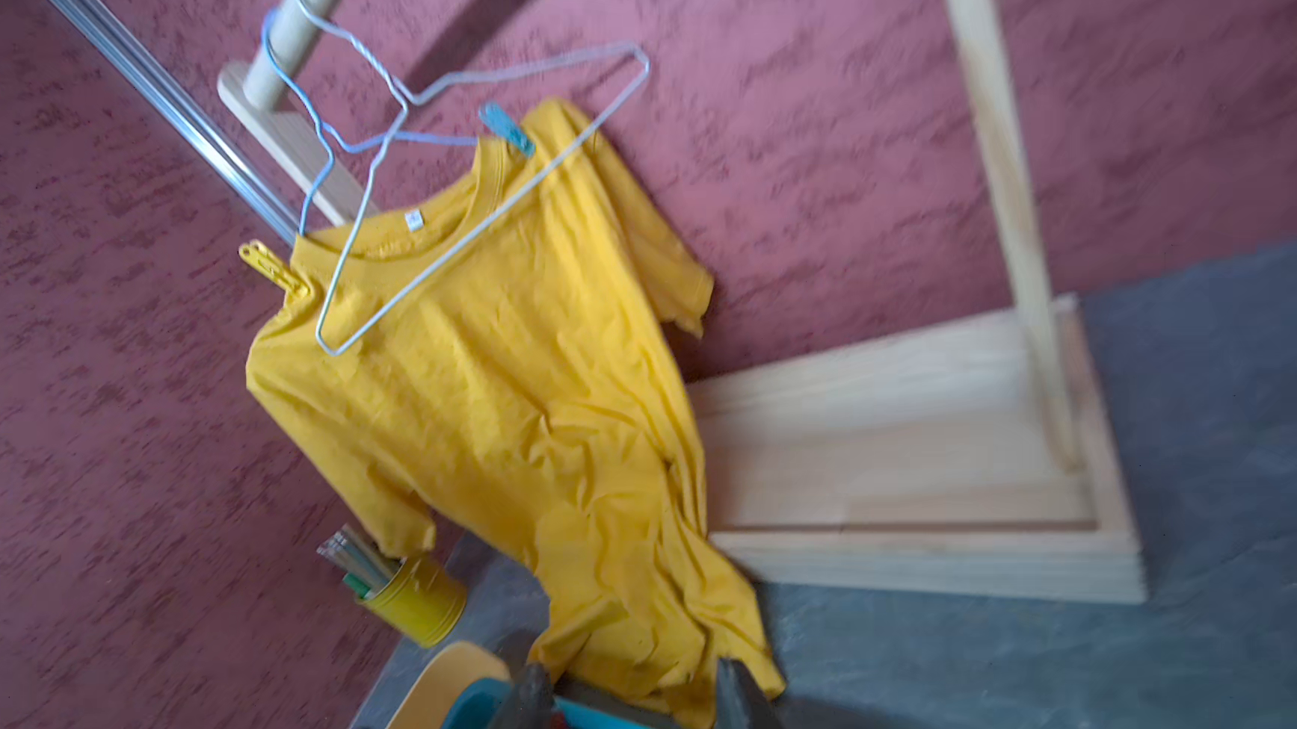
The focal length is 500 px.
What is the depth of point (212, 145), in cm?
73.6
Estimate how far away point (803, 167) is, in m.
0.495
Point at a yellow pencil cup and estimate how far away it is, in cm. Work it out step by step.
Pixel: (419, 594)
Opposite edges: (392, 579), (454, 623)
Span in pixels = sqrt((454 - 392)**2 + (623 - 579)**2) = 76 px
Actual span ~ 10.8 cm
Distance = focal length * actual span / span in pixels = 500 * 10.8 / 76 = 71.1 cm
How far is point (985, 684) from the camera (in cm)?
33.1
